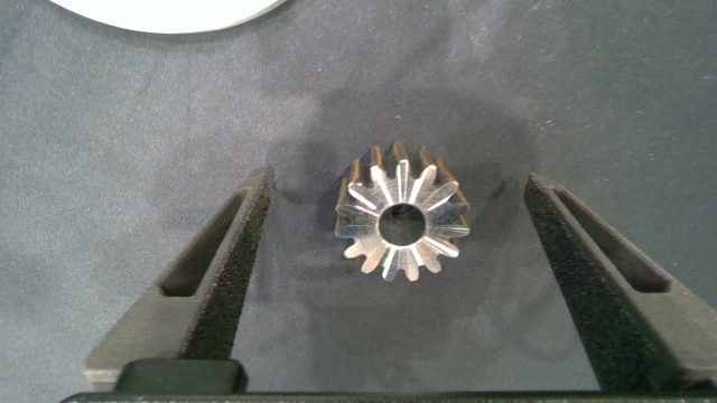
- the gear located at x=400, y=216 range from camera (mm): 119
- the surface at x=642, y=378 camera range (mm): 72
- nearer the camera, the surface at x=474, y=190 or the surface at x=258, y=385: surface at x=474, y=190
